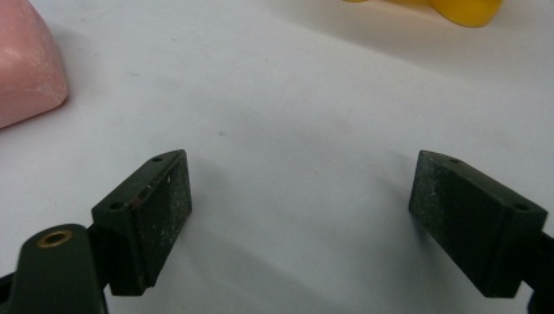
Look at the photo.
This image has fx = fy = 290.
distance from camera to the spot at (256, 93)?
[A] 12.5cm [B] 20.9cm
A

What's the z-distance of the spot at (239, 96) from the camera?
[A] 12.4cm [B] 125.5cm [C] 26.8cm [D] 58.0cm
A

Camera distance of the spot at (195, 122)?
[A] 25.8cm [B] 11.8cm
B

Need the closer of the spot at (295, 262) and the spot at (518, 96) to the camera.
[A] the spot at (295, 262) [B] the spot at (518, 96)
A

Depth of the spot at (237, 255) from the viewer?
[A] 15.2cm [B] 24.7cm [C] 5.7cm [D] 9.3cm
D

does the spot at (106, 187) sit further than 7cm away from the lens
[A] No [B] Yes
B

